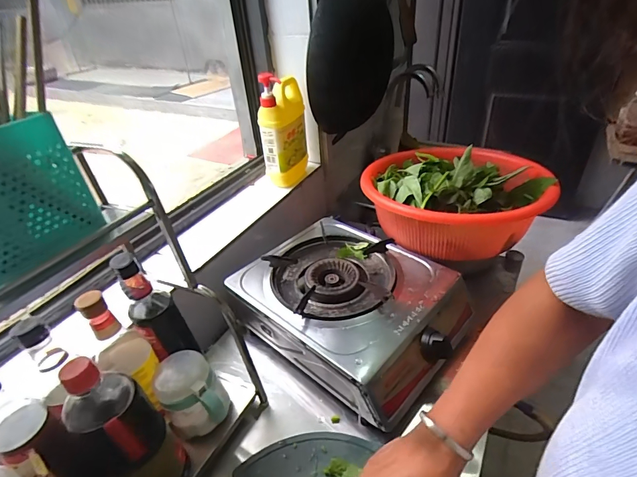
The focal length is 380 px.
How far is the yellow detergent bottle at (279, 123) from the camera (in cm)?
87.6
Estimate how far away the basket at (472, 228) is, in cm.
79.4
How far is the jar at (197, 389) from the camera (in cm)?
55.0
